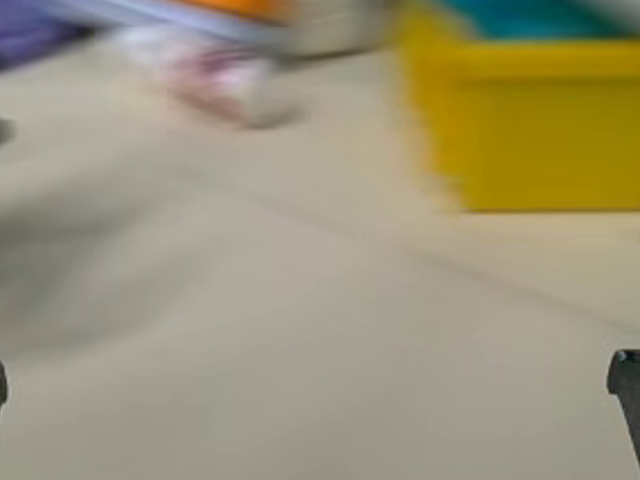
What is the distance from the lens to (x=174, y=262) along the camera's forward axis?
36.6cm

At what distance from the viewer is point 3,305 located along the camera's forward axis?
326 mm

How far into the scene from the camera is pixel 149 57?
0.576 metres

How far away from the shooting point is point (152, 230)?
392mm

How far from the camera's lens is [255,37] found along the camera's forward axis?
0.579 m

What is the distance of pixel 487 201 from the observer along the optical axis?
419mm

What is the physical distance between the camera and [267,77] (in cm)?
60.4
